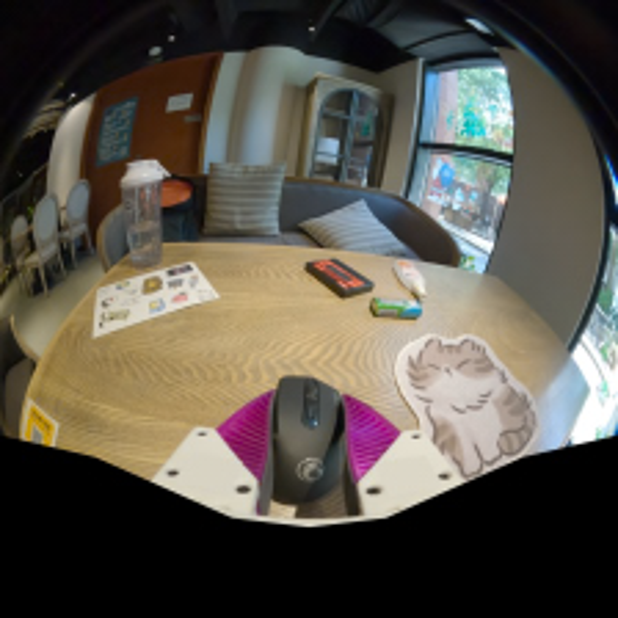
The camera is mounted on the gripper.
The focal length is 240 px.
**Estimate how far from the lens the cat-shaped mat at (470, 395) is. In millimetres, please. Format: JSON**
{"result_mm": 250}

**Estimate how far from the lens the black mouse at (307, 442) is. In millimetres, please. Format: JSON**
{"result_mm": 110}

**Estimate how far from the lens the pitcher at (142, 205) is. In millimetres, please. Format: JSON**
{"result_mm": 335}

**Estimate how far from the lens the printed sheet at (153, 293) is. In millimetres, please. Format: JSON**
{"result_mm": 345}

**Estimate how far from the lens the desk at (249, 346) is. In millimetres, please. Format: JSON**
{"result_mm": 288}

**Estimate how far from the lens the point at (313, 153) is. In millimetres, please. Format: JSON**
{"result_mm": 1913}

